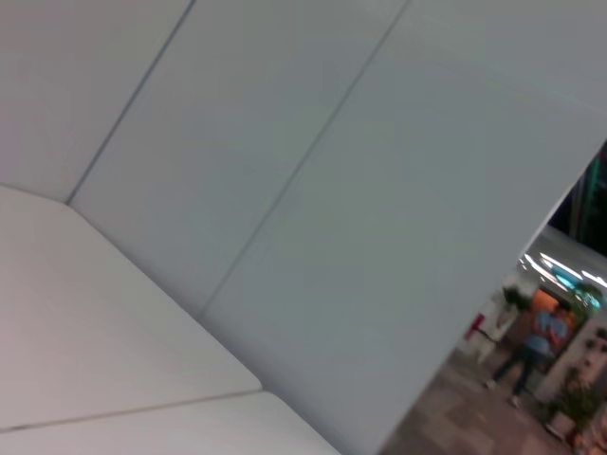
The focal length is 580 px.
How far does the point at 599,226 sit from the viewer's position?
20.441ft

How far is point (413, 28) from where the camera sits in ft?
3.155

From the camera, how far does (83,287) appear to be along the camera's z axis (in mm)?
874

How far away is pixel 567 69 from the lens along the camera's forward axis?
861 mm

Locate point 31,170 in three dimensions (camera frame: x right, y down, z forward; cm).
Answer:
(-49.9, -11.6, 109.5)

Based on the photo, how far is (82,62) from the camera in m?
1.043

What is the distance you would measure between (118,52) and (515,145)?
0.723 m

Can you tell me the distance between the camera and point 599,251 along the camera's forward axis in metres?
6.282

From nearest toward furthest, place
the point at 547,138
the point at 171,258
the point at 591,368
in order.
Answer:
the point at 547,138, the point at 171,258, the point at 591,368

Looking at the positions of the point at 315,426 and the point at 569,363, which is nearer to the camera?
the point at 315,426

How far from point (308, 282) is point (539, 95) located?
460 mm

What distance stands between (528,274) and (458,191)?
20.168ft

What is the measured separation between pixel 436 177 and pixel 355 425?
41.1cm

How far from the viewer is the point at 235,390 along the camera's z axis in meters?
0.861

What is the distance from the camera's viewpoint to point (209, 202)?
1069mm

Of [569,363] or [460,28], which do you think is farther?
[569,363]

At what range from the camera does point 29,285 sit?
776 millimetres

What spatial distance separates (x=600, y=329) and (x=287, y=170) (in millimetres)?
6299

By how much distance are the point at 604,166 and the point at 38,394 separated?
590.9 centimetres

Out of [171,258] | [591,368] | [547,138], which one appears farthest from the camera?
[591,368]

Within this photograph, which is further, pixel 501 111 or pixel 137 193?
pixel 137 193

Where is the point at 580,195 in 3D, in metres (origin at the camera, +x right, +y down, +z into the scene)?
(2.854, -0.363, 5.878)

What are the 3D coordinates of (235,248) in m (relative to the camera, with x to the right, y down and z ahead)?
(-0.111, 0.031, 1.036)
